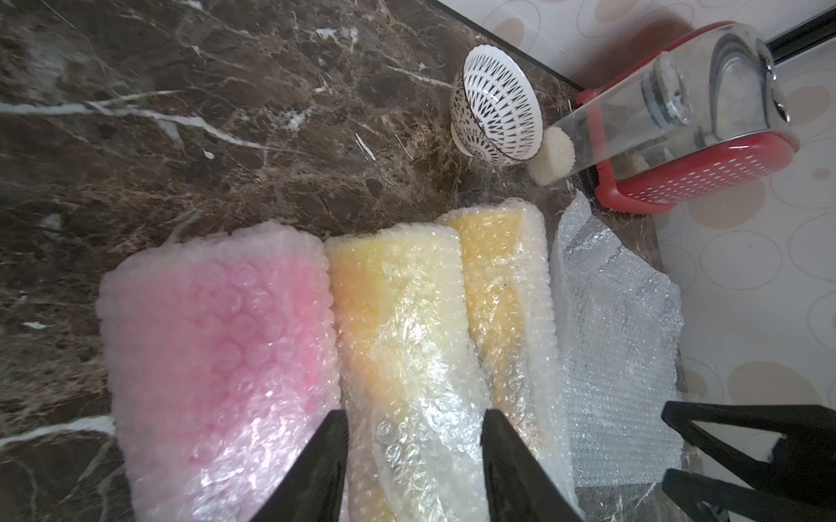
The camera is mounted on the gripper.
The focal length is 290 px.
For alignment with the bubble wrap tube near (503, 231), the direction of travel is right.
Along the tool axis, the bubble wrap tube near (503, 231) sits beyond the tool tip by 0.139 meters.
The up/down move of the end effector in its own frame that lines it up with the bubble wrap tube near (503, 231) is 0.009 meters up.
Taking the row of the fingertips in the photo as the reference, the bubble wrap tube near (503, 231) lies above it.
